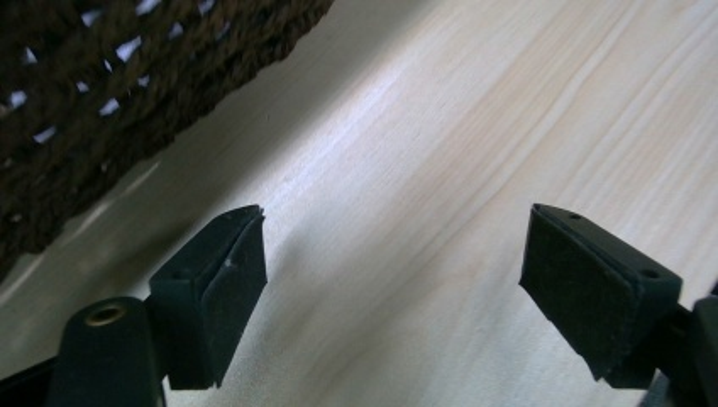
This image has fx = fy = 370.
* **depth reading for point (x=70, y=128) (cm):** 9.0
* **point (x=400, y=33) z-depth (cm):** 14.4
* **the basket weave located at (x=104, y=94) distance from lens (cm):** 9.0
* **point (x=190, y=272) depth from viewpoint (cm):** 6.7
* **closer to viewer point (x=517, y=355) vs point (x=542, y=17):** point (x=517, y=355)
